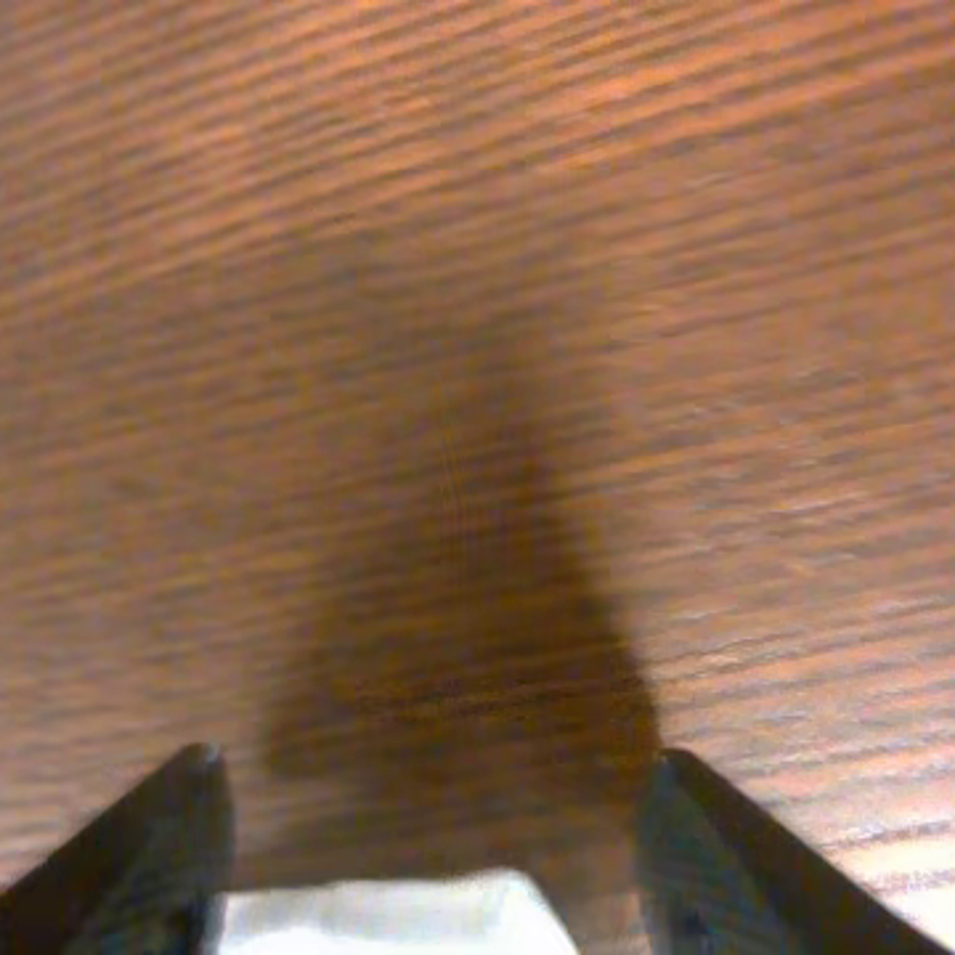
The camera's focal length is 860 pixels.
How far to the left or right of where the gripper is pointing is the white cloth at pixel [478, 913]?
Answer: right: 0.6 cm
If I'm looking through this camera, how far away is the white cloth?
a) 14.1 cm b) 10.0 cm
Answer: b) 10.0 cm
